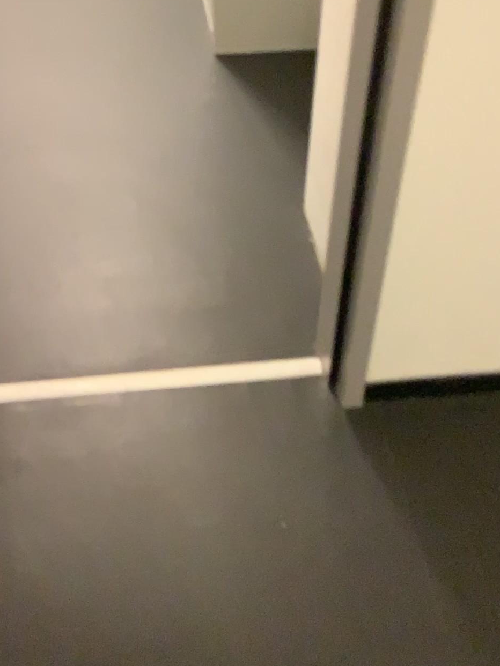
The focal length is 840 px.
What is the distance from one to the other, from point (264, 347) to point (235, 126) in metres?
0.78

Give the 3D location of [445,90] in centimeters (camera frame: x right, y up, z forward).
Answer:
(25, 31, 105)

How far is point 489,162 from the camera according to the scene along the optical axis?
3.76 ft

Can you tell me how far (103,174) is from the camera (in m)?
1.94

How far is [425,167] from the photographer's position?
44.5 inches

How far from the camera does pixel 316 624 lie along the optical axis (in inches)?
46.9

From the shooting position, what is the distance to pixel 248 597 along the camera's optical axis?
1.22m

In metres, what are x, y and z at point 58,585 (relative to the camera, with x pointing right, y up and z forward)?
(-0.27, -0.35, 1.22)

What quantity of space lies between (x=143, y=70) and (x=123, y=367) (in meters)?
1.13

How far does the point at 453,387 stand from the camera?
1487 mm

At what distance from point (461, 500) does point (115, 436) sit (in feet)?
1.85

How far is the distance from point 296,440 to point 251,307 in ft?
1.07

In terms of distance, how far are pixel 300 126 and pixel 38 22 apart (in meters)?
0.96

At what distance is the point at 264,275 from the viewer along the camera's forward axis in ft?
5.58

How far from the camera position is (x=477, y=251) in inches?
49.7

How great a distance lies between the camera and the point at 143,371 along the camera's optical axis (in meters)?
1.50

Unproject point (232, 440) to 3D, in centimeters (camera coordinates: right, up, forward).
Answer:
(-3, -18, 141)

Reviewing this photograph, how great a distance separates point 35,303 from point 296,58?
47.4 inches
